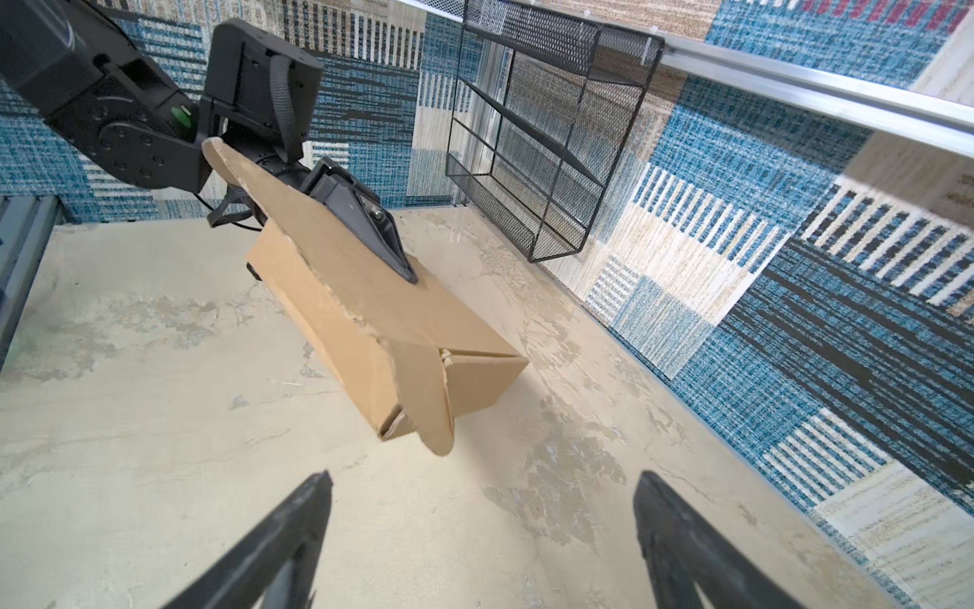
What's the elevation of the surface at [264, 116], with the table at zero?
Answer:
25.4cm
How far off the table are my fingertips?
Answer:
25.1cm
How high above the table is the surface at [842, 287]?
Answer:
22.3cm
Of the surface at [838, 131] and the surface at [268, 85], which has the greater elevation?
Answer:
the surface at [838, 131]
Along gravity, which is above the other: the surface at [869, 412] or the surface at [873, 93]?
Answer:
the surface at [873, 93]
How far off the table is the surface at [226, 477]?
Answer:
0.0cm
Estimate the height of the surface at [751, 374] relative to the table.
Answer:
7.8cm
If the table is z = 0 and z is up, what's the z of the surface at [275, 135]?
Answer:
24.1cm
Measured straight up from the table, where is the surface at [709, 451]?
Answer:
0.0cm
